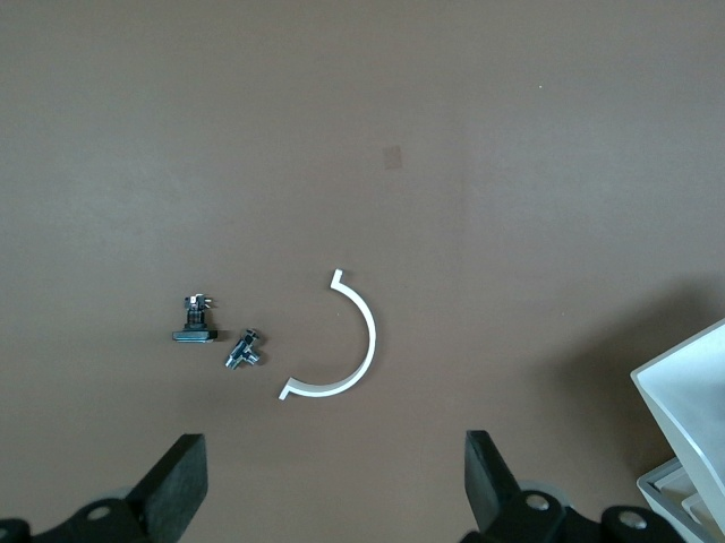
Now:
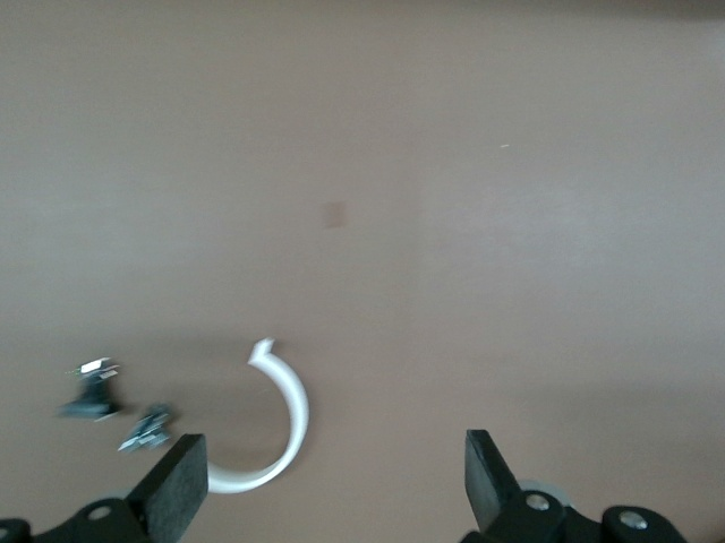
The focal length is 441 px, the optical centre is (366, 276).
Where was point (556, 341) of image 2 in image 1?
[590, 259]
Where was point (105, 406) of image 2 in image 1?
[206, 333]
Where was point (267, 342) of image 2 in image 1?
[339, 272]
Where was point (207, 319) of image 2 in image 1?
[288, 255]
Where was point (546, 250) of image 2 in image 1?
[580, 179]
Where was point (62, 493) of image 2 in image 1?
[177, 406]
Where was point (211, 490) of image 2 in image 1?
[299, 398]
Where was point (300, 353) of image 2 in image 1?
[369, 280]
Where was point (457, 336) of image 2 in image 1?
[503, 259]
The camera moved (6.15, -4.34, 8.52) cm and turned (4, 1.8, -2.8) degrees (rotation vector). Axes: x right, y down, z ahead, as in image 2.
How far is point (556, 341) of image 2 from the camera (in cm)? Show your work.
Same point in image 1: (590, 259)
Lens distortion: small
With the camera's turn undone = (590, 259) rotated by (-4, -1.8, 2.8) degrees = (573, 300)
Parallax in y = 300 − 341 = -41 px
Pixels from centre = 300 − 276 = 24 px
Depth = (focal length × move down − pixels from centre × move ahead) / parallax = (441 × (-4.34) − 24 × 8.52) / (-41) = (-1913.94 − 204.48) / (-41) = -2118.42 / (-41) = 51.7 cm
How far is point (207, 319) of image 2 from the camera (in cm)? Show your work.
Same point in image 1: (288, 255)
Lens distortion: small
With the camera's turn undone = (288, 255) rotated by (-4, -1.8, 2.8) degrees = (274, 282)
Parallax in x = 274 − 207 = 67 px
Pixels from centre = 274 − 366 = -92 px
Depth = (focal length × move right − pixels from centre × move ahead) / parallax = (441 × 6.15 − (-92) × 8.52) / 67 = (2712.15 − (-783.84)) / 67 = 3495.99 / 67 = 52.2 cm
